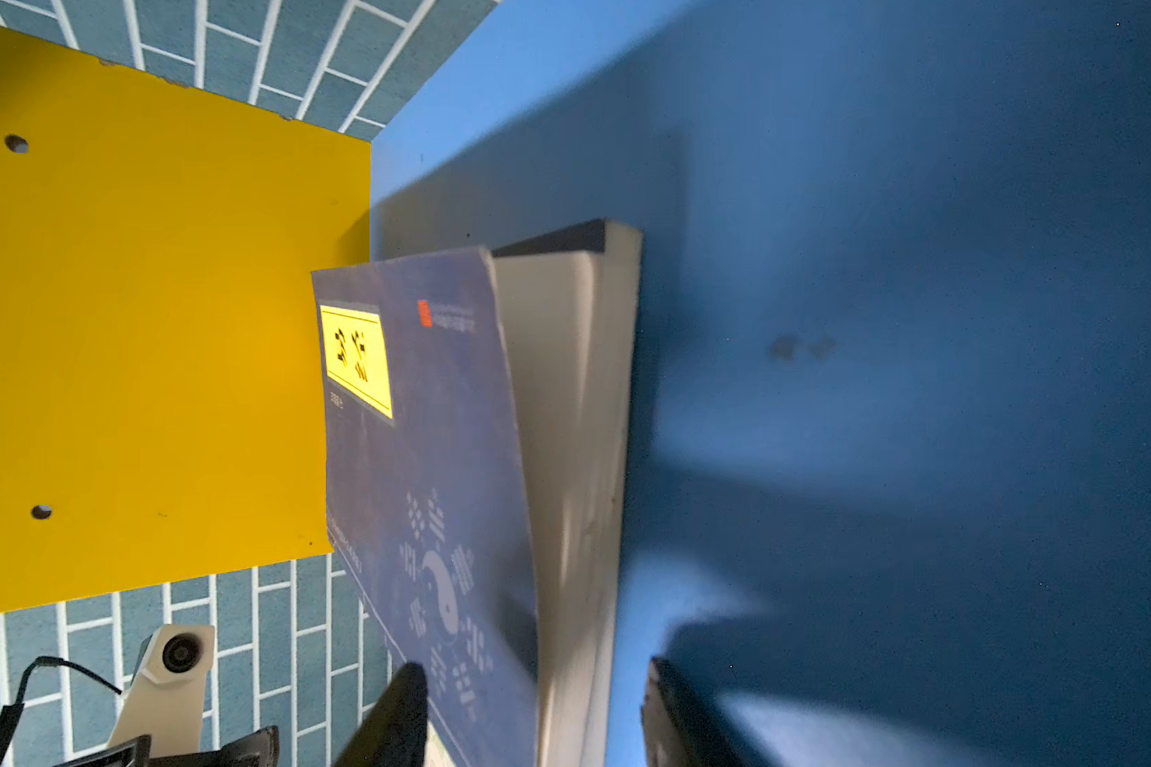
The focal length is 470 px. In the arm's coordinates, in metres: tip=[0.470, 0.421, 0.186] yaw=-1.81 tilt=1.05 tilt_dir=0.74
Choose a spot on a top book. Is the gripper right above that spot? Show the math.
Top book: pixel (477, 345)
Spot straight below the gripper: (525, 678)
Offset right in the picture ≈ -0.001 m
Offset up in the picture ≈ 0.063 m
Picture right, in the arm's axes = (cos(yaw), sin(yaw)) = (cos(-1.81), sin(-1.81)) = (-0.237, -0.972)
Picture up, in the arm's axes = (-sin(yaw), cos(yaw)) = (0.972, -0.237)
Move = offset right × picture right + offset up × picture up = -0.001 × (-0.237, -0.972) + 0.063 × (0.972, -0.237) = (0.061, -0.014) m
Target = tip + move = (0.470, 0.421) + (0.061, -0.014) = (0.531, 0.407) m
Length of the move = √(0.061² + (-0.014)²) = 0.063 m
Lined up (within 0.02 m)? 0.063 ≥ 0.02, so no
